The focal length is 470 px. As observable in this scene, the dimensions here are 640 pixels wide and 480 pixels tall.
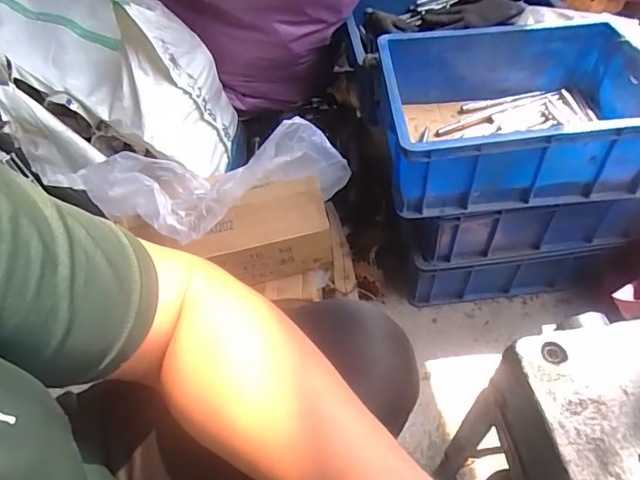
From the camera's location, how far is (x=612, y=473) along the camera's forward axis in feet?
1.156

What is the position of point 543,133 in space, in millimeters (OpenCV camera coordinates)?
(295, -140, 618)

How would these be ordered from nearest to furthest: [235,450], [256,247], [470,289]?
1. [235,450]
2. [256,247]
3. [470,289]

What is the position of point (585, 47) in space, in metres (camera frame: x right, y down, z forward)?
(0.451, -0.326, 0.796)

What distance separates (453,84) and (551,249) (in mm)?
346

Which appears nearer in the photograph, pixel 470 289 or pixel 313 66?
pixel 470 289

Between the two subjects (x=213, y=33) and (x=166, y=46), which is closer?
(x=166, y=46)

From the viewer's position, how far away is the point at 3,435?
222 mm

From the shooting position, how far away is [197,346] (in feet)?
1.078

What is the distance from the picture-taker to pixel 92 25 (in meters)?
0.950

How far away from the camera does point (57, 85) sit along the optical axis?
0.834 m

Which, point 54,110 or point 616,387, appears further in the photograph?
point 54,110

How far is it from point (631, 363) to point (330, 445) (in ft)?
0.970

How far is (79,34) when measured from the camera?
899 millimetres

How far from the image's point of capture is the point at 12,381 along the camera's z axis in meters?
0.230

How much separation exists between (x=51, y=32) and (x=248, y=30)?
0.370m

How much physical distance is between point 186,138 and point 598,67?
2.442 feet

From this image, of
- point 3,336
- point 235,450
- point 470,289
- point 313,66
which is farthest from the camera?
point 313,66

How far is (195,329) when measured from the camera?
336 millimetres

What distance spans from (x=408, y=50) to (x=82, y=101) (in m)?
0.578

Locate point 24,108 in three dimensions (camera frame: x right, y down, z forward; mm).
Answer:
(-519, -231, 830)

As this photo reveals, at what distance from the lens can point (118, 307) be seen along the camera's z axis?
0.294 m

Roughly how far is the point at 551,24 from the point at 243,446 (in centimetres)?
82.9
